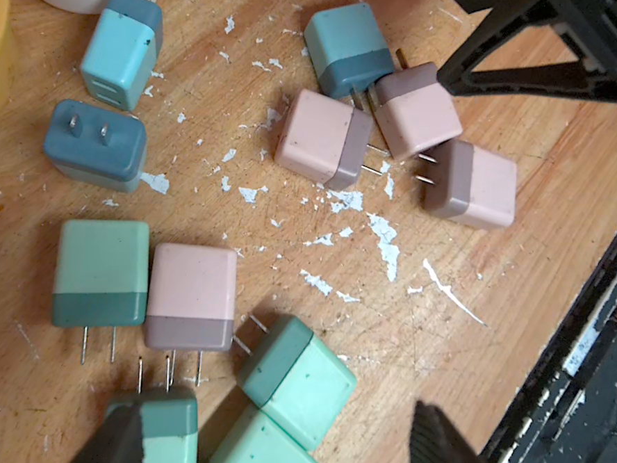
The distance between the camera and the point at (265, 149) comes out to 26.9 centimetres.
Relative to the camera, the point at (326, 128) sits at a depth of 25.4 centimetres.
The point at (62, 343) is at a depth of 22.7 centimetres.
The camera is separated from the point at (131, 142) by 20.3 centimetres.
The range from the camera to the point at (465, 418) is 28.8 centimetres.
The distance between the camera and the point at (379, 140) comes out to 29.3 centimetres.
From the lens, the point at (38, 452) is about 22.0 centimetres away.
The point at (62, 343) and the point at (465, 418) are 22.0 centimetres apart.
